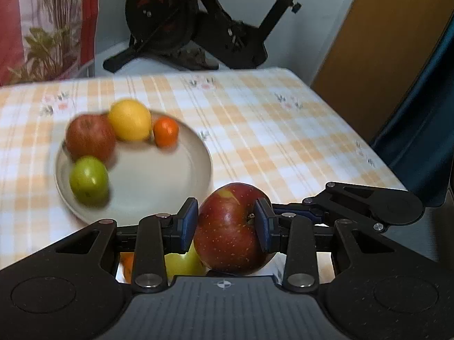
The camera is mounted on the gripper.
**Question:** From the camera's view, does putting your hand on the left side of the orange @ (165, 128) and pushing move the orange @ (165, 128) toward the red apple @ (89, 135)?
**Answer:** no

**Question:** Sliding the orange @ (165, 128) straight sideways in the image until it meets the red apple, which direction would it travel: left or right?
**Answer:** left

